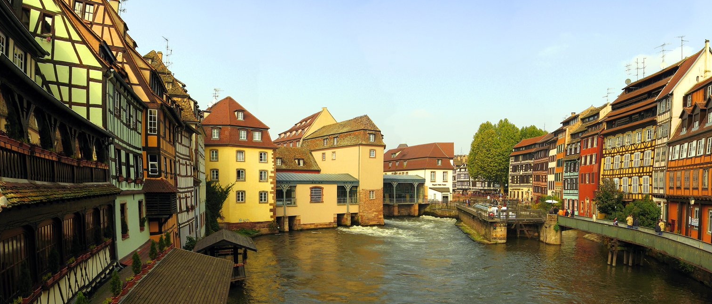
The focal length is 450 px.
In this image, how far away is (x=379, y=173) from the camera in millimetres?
55110

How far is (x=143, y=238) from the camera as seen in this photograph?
19.8m

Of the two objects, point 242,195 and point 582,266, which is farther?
point 242,195

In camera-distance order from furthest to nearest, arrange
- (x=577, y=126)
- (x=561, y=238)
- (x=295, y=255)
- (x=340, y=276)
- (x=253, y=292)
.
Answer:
(x=577, y=126) > (x=561, y=238) > (x=295, y=255) > (x=340, y=276) > (x=253, y=292)

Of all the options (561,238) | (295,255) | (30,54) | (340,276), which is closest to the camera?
(30,54)

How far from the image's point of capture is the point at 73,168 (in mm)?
11215

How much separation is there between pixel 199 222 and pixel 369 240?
16.3 metres

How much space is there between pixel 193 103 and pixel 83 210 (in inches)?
1016

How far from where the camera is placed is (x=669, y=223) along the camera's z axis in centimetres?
3231

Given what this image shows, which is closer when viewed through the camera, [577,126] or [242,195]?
[242,195]

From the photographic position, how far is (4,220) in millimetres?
6956

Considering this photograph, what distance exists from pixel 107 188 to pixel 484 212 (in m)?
39.5

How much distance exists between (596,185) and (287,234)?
30825mm

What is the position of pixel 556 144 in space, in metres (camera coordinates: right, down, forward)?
(27.26, -1.11, 61.62)

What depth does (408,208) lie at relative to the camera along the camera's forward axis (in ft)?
227

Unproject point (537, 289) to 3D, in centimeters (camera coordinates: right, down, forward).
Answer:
(1036, 786, 2608)

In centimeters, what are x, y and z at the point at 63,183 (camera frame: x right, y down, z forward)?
(-689, 75, 1033)

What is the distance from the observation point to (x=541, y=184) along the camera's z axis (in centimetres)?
6774

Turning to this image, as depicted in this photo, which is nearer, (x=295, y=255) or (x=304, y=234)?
(x=295, y=255)

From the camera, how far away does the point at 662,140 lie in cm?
3484

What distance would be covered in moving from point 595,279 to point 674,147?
40.6ft

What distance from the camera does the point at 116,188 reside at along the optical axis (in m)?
15.1

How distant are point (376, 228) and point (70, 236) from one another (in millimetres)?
42515
